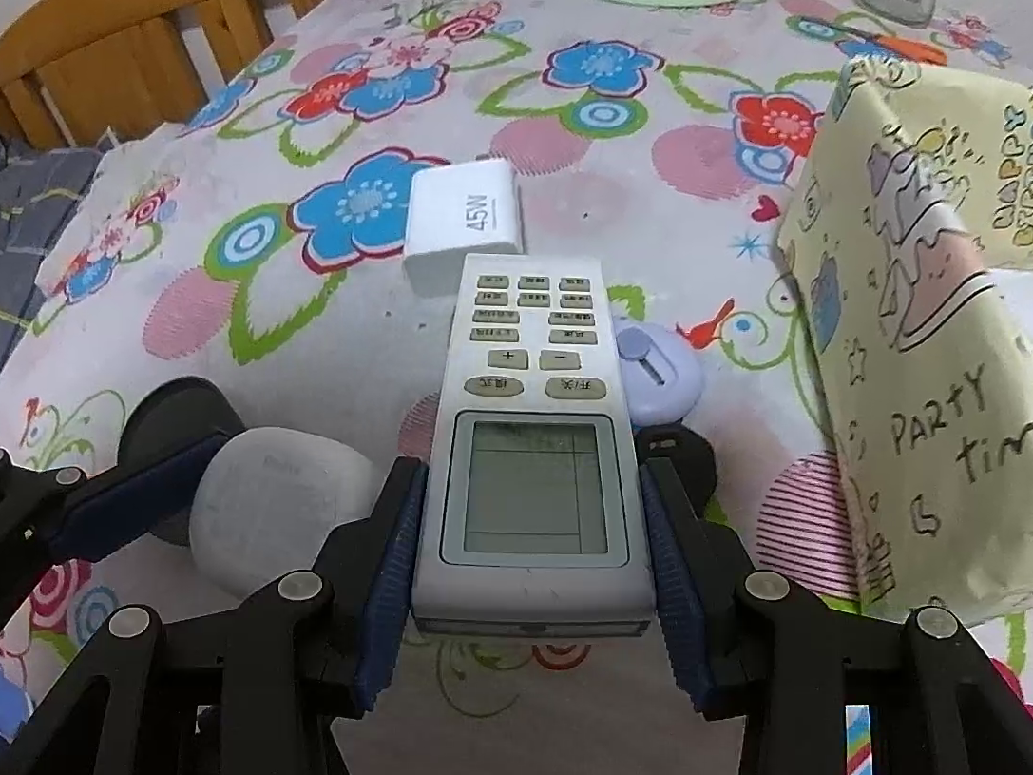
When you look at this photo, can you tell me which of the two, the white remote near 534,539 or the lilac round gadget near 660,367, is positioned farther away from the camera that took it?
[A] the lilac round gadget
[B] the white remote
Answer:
A
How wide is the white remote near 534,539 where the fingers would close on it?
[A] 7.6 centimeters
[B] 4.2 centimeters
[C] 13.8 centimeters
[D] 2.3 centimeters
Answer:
B
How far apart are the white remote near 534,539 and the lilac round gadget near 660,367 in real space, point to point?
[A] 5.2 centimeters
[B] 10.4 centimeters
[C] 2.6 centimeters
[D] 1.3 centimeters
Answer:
B
